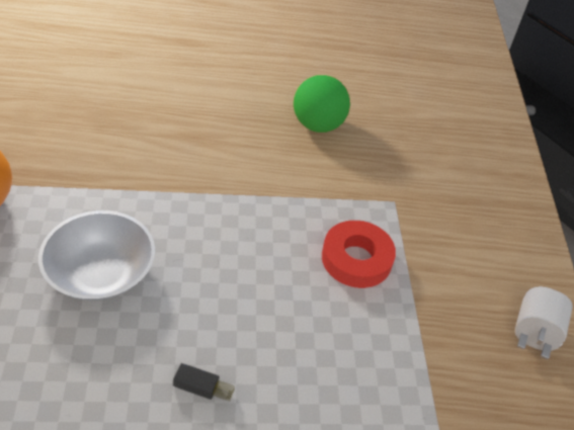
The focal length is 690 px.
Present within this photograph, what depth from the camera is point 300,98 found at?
2.564 feet

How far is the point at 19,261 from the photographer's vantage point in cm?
65.2

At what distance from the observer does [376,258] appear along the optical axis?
672mm

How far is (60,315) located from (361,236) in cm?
29.3

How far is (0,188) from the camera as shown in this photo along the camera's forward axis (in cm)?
65.5

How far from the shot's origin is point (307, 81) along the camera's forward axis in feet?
2.58

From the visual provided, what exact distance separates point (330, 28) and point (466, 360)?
533 millimetres

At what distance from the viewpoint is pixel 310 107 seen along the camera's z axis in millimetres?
774

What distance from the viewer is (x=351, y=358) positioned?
2.023 ft

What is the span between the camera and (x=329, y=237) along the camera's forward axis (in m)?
0.68

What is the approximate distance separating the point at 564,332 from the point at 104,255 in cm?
42.6

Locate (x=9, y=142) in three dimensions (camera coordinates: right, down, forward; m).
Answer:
(-0.302, -0.080, 0.757)

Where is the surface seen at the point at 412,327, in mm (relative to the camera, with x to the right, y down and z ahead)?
(117, 104, 645)

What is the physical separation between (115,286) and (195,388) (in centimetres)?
13.1
